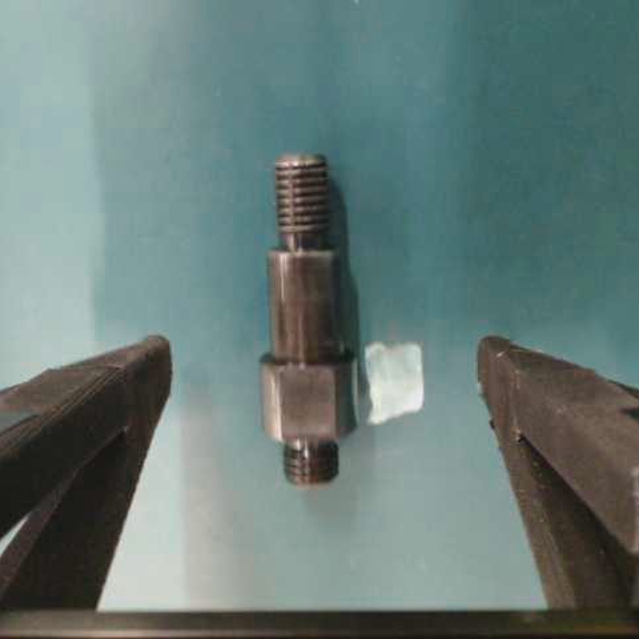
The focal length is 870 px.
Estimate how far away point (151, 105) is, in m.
0.17
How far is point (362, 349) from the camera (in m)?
0.18
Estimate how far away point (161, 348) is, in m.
0.16
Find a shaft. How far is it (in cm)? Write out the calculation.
Location: (305, 306)
Opposite edges: (299, 155), (312, 484)
Size in the image = sqrt((312 - 299)^2 + (484 - 155)^2) = 329 px
True size ≈ 6.5 cm
Depth = focal length * true size / size in the image = 870 * 6.5 / 329 = 17.2 cm
